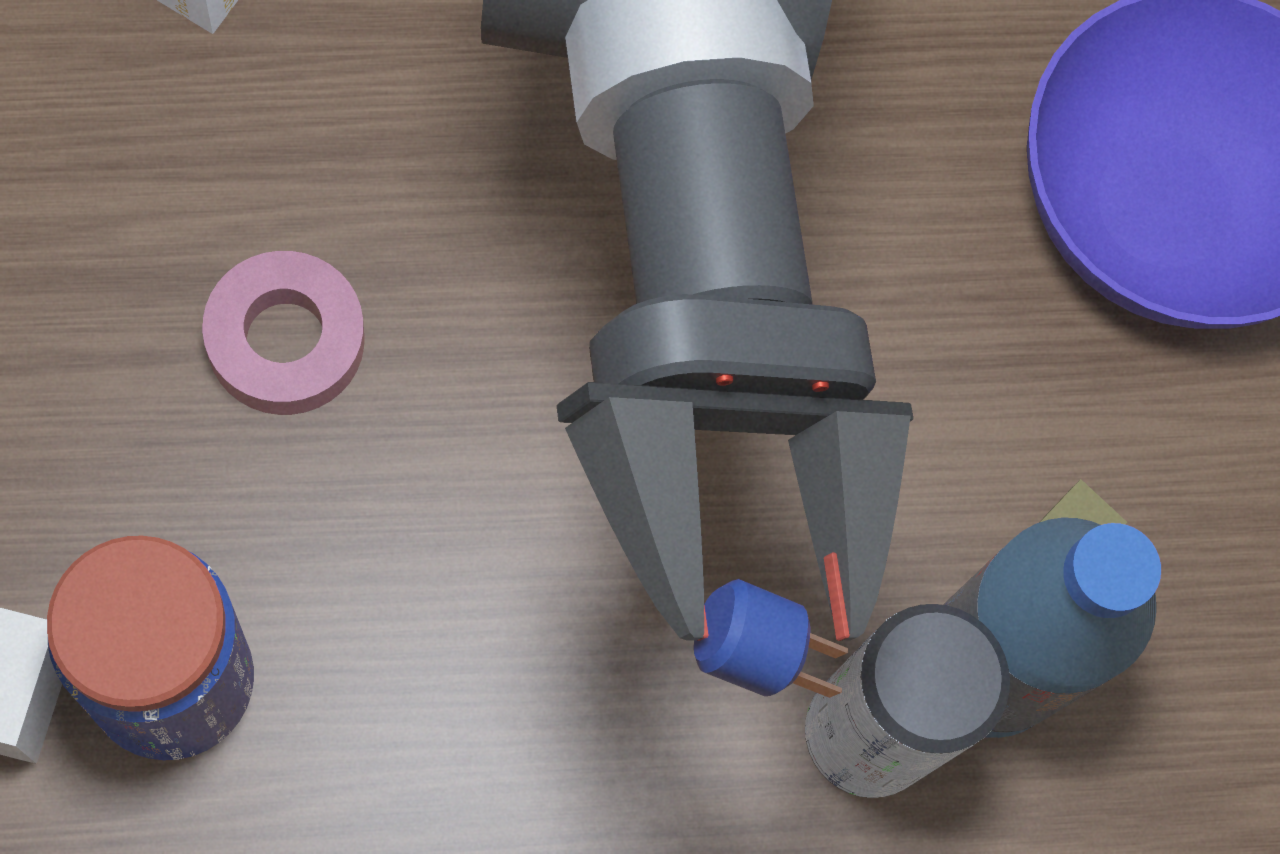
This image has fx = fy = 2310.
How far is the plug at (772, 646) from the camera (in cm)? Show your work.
Physical size: about 2.8 cm
Edge pixels: (755, 692), (791, 601)
Size in pixels = sqrt((791 - 755)^2 + (692 - 601)^2) = 98 px
Depth = focal length * physical size / size in pixels = 2310 * 2.8 / 98 = 66.0 cm
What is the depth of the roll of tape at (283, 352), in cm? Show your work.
Physical size: about 6.8 cm
Edge pixels: (283, 251), (283, 414)
Size in pixels = 414 - 251 = 163 px
Depth = focal length * physical size / size in pixels = 2310 * 6.8 / 163 = 96.4 cm
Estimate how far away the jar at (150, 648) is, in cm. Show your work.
Physical size: about 6.5 cm
Edge pixels: (83, 708), (222, 585)
Size in pixels = sqrt((222 - 83)^2 + (708 - 585)^2) = 186 px
Depth = focal length * physical size / size in pixels = 2310 * 6.5 / 186 = 80.7 cm
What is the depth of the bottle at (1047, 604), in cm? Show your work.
Physical size: about 6.0 cm
Edge pixels: (1010, 541), (1097, 687)
Size in pixels = sqrt((1097 - 1010)^2 + (687 - 541)^2) = 170 px
Depth = focal length * physical size / size in pixels = 2310 * 6.0 / 170 = 81.5 cm
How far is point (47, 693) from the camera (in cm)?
88.8
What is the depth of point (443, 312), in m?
0.97
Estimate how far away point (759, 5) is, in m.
0.70
